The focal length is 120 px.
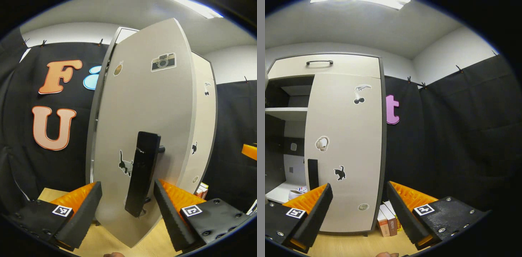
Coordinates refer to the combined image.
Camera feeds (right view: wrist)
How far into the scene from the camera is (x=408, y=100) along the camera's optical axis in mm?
1051

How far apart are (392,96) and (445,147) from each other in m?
0.68

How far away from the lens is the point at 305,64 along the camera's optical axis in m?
0.28

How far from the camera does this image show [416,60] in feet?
6.17

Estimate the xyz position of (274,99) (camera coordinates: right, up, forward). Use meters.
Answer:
(-0.548, 0.179, 0.296)

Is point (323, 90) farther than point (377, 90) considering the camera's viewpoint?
No

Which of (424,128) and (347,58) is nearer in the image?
(347,58)

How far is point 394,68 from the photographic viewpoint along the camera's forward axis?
1735 millimetres

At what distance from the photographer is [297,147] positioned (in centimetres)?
48.0

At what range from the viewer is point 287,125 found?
458 mm

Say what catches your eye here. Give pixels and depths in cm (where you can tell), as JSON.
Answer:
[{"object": "white shoe cabinet", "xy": [325, 66], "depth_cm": 31.6}, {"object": "wooden floor", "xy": [348, 246]}]

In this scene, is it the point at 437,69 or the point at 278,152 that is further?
the point at 437,69

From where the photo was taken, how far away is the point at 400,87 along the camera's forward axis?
104.0cm

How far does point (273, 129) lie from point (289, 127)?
0.490 feet

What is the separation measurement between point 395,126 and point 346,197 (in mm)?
714

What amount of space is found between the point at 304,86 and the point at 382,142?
1.623 ft

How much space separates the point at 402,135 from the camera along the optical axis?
94.9 cm

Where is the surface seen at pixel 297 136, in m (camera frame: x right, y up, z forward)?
(-0.555, -0.053, 0.487)
